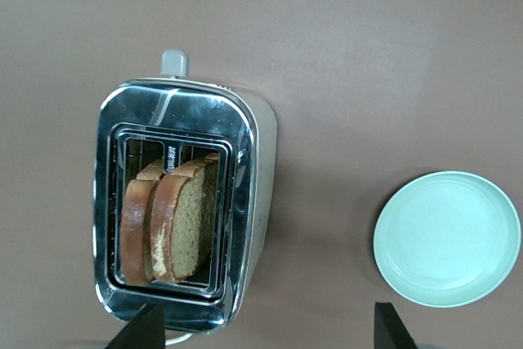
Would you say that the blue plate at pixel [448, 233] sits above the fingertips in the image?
Yes.
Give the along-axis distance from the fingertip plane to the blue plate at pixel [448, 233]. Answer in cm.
33.4 cm.
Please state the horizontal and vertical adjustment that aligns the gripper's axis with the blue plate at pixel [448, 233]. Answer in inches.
9.0 in right and 2.0 in down.
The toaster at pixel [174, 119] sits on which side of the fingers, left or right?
Left.
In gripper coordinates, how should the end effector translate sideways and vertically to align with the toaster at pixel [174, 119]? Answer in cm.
9.4 cm left and 9.6 cm up.
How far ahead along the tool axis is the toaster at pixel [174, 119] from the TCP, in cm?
15.8 cm.
